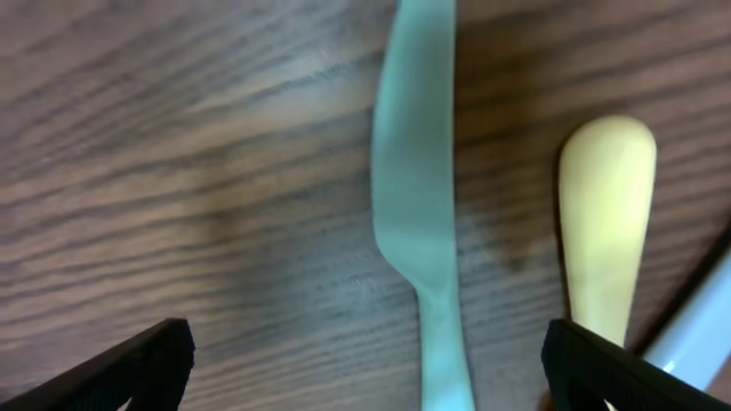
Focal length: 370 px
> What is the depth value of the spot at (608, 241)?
It's 4.0 in away.
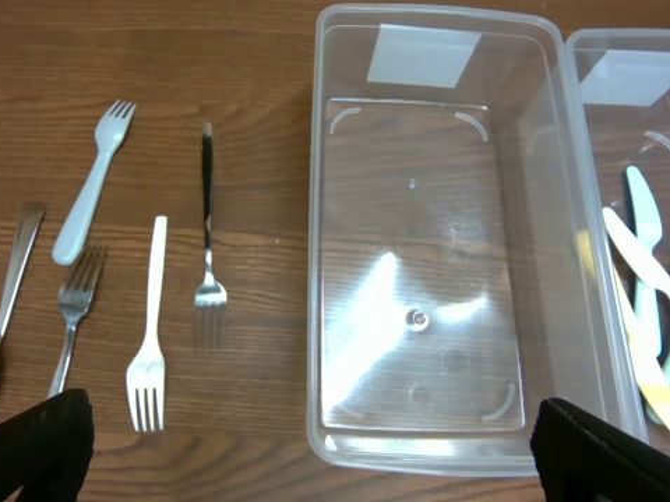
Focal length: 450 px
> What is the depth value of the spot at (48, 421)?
It's 3.0 in away.
